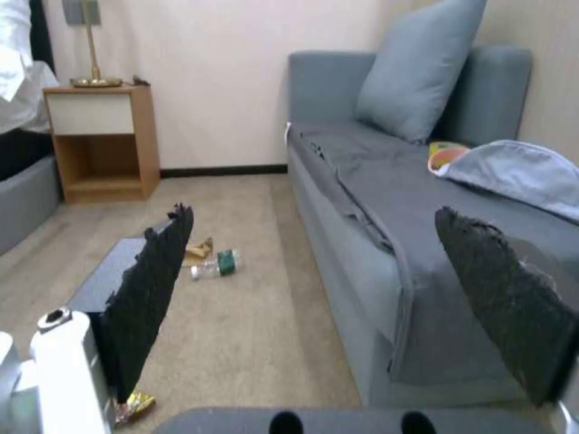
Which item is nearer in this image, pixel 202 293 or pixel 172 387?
pixel 172 387

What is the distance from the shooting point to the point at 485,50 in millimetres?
1112

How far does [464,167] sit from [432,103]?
45.1 cm

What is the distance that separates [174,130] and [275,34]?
30.30 inches

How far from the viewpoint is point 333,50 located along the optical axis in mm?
1829

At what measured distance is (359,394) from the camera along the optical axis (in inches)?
26.82

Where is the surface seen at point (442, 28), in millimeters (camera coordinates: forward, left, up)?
(1149, -602, 564)

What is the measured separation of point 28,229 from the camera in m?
1.248

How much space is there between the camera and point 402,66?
1303 mm

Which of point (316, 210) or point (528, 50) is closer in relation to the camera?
point (316, 210)

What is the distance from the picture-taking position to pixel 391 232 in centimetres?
55.3

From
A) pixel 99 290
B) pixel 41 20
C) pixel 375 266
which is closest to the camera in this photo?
pixel 99 290

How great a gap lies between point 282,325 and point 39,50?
1.746 m

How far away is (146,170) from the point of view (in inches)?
64.54

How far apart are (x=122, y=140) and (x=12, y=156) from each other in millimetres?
563

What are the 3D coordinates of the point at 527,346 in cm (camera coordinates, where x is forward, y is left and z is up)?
(8.0, -6.5, -2.6)

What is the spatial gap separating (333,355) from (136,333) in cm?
76.3

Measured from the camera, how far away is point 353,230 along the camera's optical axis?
62.3 centimetres

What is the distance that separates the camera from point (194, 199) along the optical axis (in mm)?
1611

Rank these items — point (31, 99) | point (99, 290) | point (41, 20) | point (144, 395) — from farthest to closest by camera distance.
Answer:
point (41, 20) → point (31, 99) → point (144, 395) → point (99, 290)

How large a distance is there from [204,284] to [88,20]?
1274 mm

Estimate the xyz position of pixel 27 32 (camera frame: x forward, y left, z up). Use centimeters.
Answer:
(145.8, 130.8, 69.5)
